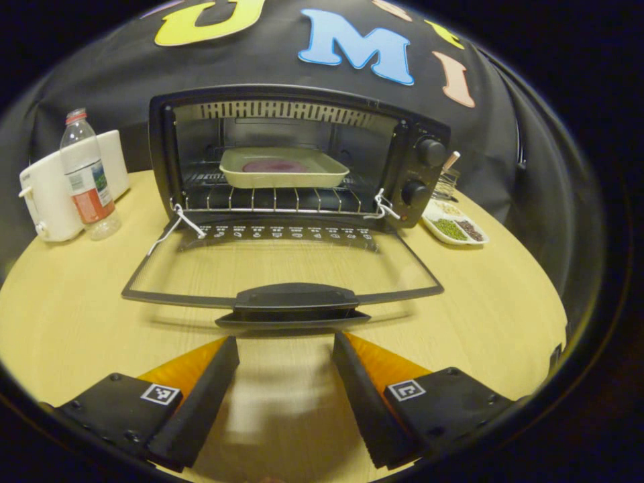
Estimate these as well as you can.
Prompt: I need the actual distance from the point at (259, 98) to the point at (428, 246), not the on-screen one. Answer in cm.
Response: Somewhere around 32.5 cm.

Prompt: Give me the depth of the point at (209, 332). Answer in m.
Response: Approximately 0.148 m.

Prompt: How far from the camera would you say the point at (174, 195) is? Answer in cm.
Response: That's 20.5 cm.

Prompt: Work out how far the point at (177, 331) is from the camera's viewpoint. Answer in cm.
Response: About 13.8 cm from the camera.

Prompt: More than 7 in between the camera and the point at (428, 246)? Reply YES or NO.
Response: YES

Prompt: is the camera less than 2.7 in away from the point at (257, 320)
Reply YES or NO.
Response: NO

